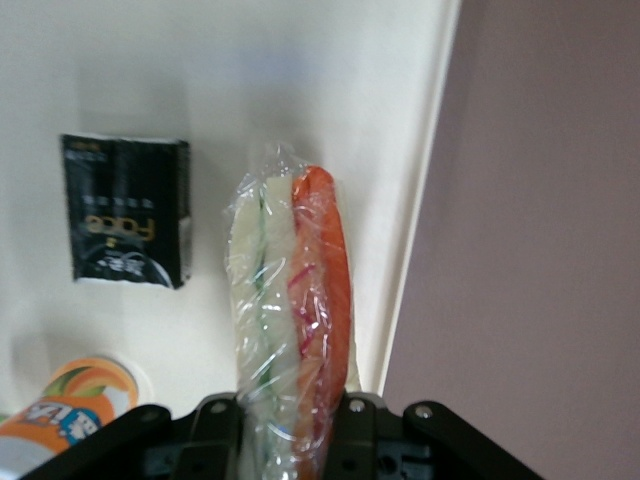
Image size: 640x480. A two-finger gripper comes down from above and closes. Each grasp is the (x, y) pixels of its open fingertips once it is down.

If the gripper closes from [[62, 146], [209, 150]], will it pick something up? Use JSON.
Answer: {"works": true}

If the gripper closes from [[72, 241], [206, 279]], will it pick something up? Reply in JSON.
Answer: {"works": true}

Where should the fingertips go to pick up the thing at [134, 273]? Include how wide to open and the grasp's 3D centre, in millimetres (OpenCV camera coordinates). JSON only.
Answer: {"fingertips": [[129, 120], [168, 289]], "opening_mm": 90, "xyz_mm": [-92, -16, 201]}

